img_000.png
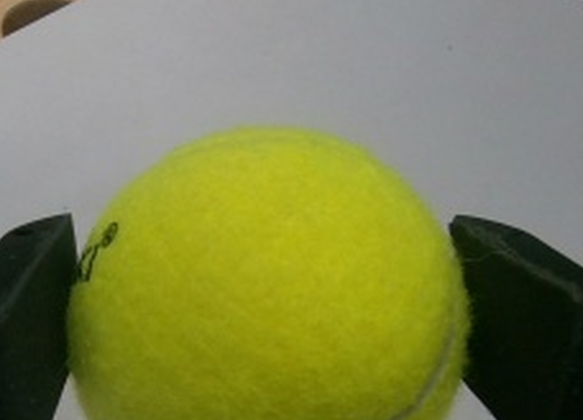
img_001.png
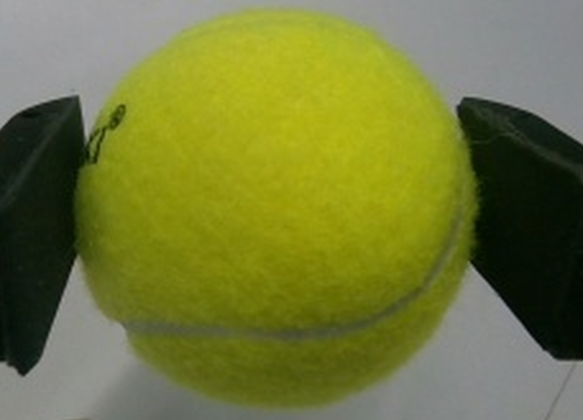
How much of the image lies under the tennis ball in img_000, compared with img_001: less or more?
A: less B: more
A
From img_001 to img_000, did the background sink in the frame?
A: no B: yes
B
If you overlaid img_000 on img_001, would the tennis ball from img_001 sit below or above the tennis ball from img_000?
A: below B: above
B
